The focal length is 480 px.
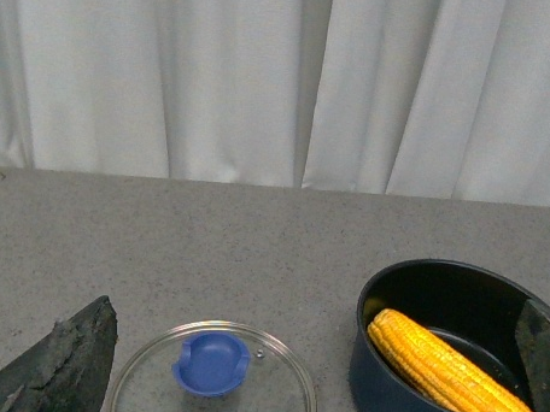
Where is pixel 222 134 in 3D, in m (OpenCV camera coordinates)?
(-0.075, -0.101, 0.688)

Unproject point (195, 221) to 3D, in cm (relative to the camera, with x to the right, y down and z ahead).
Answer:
(-10.3, 2.0, 62.9)

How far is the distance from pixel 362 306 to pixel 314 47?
0.369 m

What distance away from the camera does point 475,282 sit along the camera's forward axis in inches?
17.08

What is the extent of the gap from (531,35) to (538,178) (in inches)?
8.42

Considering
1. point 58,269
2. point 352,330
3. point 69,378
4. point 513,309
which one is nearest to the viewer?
point 69,378

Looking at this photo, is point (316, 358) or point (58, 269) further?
point (58, 269)

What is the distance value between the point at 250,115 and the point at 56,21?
10.67 inches

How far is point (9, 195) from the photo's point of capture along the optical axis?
0.651m

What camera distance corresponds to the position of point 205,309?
1.614ft

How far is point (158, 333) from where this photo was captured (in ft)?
1.504

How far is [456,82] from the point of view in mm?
622

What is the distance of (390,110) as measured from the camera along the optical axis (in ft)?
2.184

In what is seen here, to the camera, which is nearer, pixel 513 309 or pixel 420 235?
pixel 513 309

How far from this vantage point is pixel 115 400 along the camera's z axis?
38.4 centimetres

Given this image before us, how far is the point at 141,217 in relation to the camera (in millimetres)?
629

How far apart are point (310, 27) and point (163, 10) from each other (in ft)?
0.607

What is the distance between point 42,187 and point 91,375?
2.171ft

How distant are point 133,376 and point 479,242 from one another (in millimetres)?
462

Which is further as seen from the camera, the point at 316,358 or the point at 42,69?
the point at 42,69

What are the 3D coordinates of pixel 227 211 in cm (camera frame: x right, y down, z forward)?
(-6.5, 0.8, 65.4)

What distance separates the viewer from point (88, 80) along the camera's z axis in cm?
64.8

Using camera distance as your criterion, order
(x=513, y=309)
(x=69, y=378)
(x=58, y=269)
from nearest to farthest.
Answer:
(x=69, y=378) → (x=513, y=309) → (x=58, y=269)
